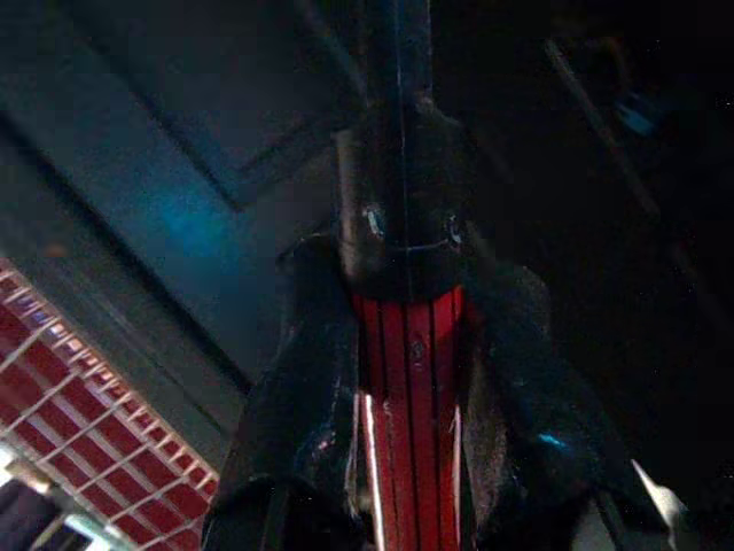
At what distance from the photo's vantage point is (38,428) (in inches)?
20.21

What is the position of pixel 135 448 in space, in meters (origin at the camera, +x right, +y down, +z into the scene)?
(-0.246, 0.181, 0.487)

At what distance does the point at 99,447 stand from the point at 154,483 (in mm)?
72

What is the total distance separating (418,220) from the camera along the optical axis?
0.226 ft

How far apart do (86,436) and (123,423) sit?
0.05m

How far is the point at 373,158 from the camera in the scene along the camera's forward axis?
0.223ft

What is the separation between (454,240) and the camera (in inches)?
2.81

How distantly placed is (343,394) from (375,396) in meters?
0.02

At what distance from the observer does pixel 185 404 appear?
50.8 centimetres

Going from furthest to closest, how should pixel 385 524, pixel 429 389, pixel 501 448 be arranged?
pixel 385 524 > pixel 429 389 > pixel 501 448

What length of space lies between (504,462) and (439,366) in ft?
0.07

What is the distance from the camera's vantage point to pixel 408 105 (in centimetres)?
6.6

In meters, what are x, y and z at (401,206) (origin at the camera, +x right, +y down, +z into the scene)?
(0.004, -0.010, 0.068)

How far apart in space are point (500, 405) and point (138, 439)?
520mm

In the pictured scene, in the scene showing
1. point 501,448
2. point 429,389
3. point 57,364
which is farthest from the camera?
point 57,364

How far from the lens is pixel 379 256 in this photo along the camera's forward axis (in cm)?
7.2

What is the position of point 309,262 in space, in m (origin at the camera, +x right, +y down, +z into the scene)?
(-0.011, -0.002, 0.084)

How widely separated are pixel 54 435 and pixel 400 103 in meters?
0.60

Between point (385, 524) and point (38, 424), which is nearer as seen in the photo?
point (385, 524)

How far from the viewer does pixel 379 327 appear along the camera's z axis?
0.253ft

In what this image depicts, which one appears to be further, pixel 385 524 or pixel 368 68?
pixel 385 524

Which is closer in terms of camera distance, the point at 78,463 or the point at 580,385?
the point at 580,385

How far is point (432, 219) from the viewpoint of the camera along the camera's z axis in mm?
69
